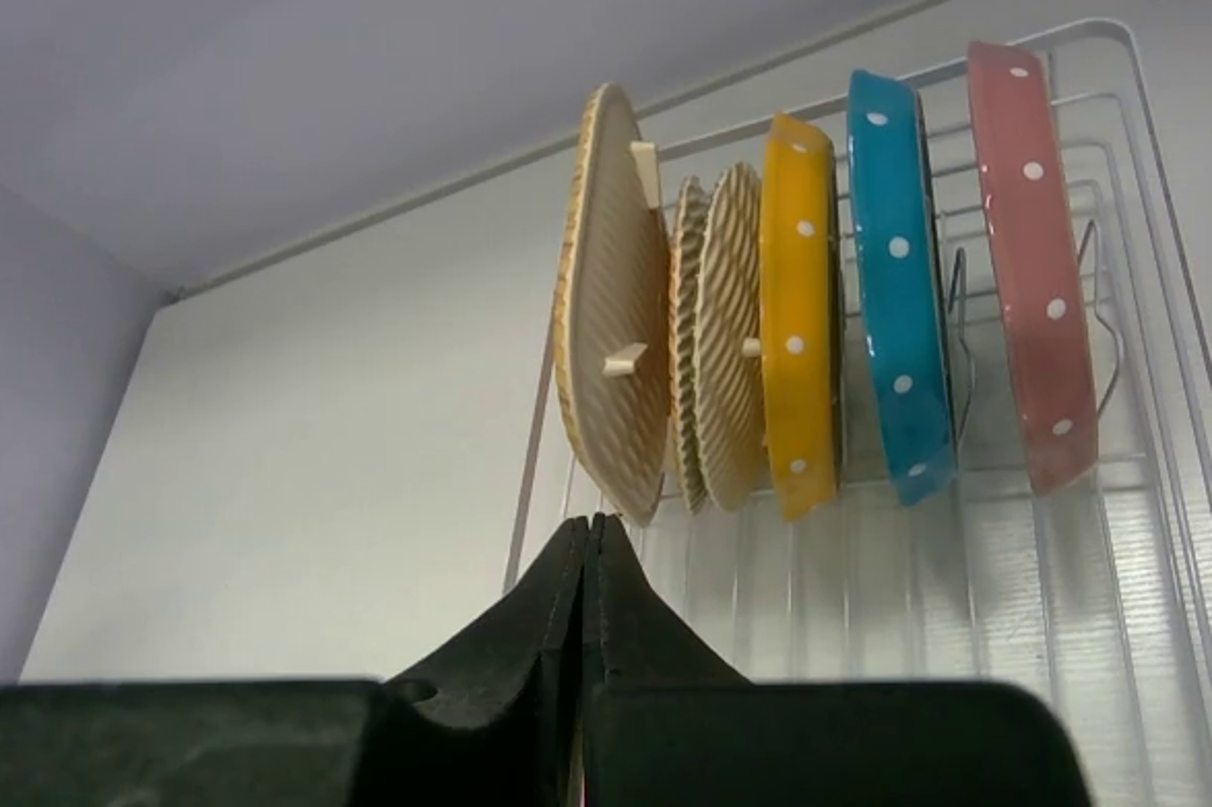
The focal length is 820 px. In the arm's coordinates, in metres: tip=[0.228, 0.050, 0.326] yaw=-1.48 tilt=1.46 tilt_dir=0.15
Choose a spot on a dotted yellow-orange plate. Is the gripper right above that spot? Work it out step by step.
Dotted yellow-orange plate: pixel (798, 205)
Where the gripper would land: (922, 776)
Gap right in the picture: about 0.028 m (measured in the arm's xy plane; from this camera angle, the point appears left of the landing spot)
Gap up in the picture: about 0.170 m
Picture right, in the arm's axes = (cos(yaw), sin(yaw)) = (cos(-1.48), sin(-1.48)) = (0.091, -0.996)
Picture up, in the arm's axes = (-sin(yaw), cos(yaw)) = (0.996, 0.091)
Move = gap right * picture right + gap up * picture up = 0.028 * (0.091, -0.996) + 0.170 * (0.996, 0.091) = (0.172, -0.012) m
Goal = tip + move = (0.228, 0.050) + (0.172, -0.012) = (0.400, 0.038) m
Distance to move = sqrt(0.172^2 + (-0.012)^2) = 0.172 m
Lined up (within 0.02 m)? 0.172 >= 0.02, so no
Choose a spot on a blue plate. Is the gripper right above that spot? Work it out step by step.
Blue plate: pixel (903, 312)
Where the gripper would land: (922, 776)
Gap right in the picture: about 0.053 m (measured in the arm's xy plane; from this camera angle, the point appears left of the landing spot)
Gap up in the picture: about 0.120 m
Picture right, in the arm's axes = (cos(yaw), sin(yaw)) = (cos(-1.48), sin(-1.48)) = (0.091, -0.996)
Picture up, in the arm's axes = (-sin(yaw), cos(yaw)) = (0.996, 0.091)
Move = gap right * picture right + gap up * picture up = 0.053 * (0.091, -0.996) + 0.120 * (0.996, 0.091) = (0.124, -0.042) m
Goal = tip + move = (0.228, 0.050) + (0.124, -0.042) = (0.352, 0.008) m
Distance to move = sqrt(0.124^2 + (-0.042)^2) = 0.131 m
Lined up (within 0.02 m)? 0.131 >= 0.02, so no
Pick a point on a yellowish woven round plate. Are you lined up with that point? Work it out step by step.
Yellowish woven round plate: pixel (729, 391)
Where the gripper would land: (922, 776)
Gap right in the picture: about -0.021 m
Gap up in the picture: about 0.126 m
Picture right, in the arm's axes = (cos(yaw), sin(yaw)) = (cos(-1.48), sin(-1.48)) = (0.091, -0.996)
Picture up, in the arm's axes = (-sin(yaw), cos(yaw)) = (0.996, 0.091)
Move = gap right * picture right + gap up * picture up = -0.021 * (0.091, -0.996) + 0.126 * (0.996, 0.091) = (0.124, 0.032) m
Goal = tip + move = (0.228, 0.050) + (0.124, 0.032) = (0.352, 0.082) m
Distance to move = sqrt(0.124^2 + 0.032^2) = 0.128 m
Lined up (within 0.02 m)? 0.128 >= 0.02, so no
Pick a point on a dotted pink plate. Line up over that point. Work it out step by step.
Dotted pink plate: pixel (1033, 244)
Where the gripper would land: (922, 776)
Gap right in the picture: about 0.096 m
Gap up in the picture: about 0.121 m
Picture right, in the arm's axes = (cos(yaw), sin(yaw)) = (cos(-1.48), sin(-1.48)) = (0.091, -0.996)
Picture up, in the arm's axes = (-sin(yaw), cos(yaw)) = (0.996, 0.091)
Move = gap right * picture right + gap up * picture up = 0.096 * (0.091, -0.996) + 0.121 * (0.996, 0.091) = (0.129, -0.085) m
Goal = tip + move = (0.228, 0.050) + (0.129, -0.085) = (0.357, -0.035) m
Distance to move = sqrt(0.129^2 + (-0.085)^2) = 0.154 m
Lined up before the move (within 0.02 m)? 0.154 >= 0.02, so no
